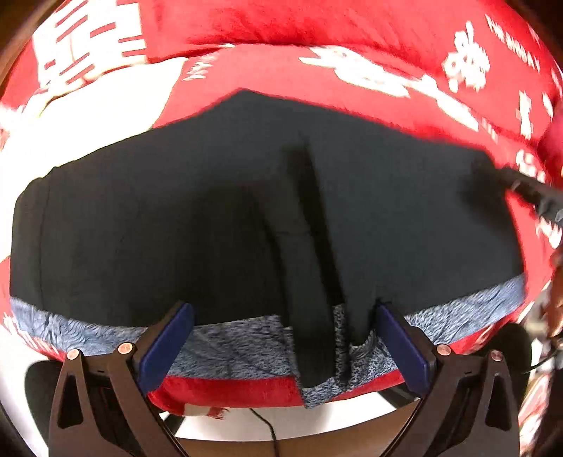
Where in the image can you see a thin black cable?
[273,436]

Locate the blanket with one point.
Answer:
[105, 116]

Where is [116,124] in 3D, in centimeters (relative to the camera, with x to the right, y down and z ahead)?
(-21.4, -14.5, 18.9)

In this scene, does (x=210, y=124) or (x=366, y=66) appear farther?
(x=366, y=66)

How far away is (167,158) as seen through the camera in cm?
14.0

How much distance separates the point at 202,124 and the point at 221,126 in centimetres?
1.8

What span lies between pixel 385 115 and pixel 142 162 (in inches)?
10.21

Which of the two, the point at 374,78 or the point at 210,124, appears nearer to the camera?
the point at 210,124

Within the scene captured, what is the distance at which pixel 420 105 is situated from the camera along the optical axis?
23.5cm

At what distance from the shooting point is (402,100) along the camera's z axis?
231 millimetres

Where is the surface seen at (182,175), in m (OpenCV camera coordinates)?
(-0.070, -0.042, 0.135)

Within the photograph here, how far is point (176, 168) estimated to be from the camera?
137mm

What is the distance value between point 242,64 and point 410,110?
9.88 inches

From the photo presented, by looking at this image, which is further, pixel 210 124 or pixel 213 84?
pixel 213 84

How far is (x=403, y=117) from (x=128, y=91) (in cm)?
40.4

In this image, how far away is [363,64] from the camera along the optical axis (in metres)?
0.273

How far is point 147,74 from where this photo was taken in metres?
0.241

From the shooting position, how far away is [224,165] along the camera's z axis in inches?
5.36

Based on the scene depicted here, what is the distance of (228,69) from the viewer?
0.236m
